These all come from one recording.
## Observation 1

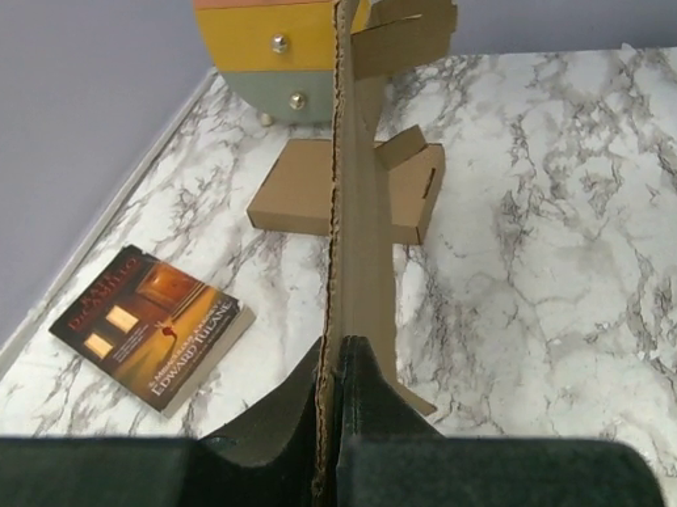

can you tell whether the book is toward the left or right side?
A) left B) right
A)

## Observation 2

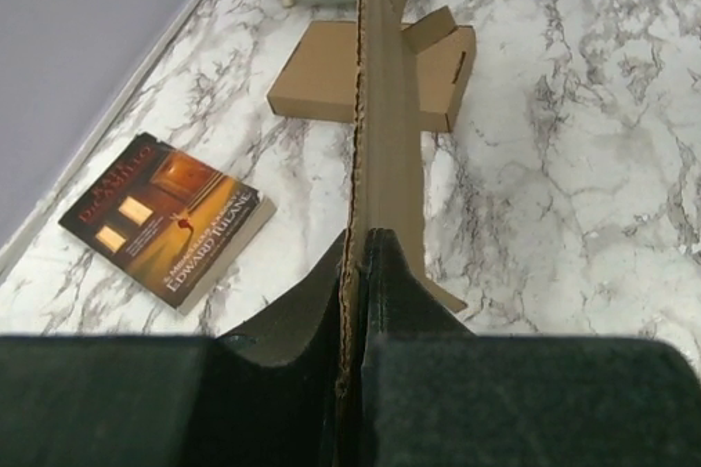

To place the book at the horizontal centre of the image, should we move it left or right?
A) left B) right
B)

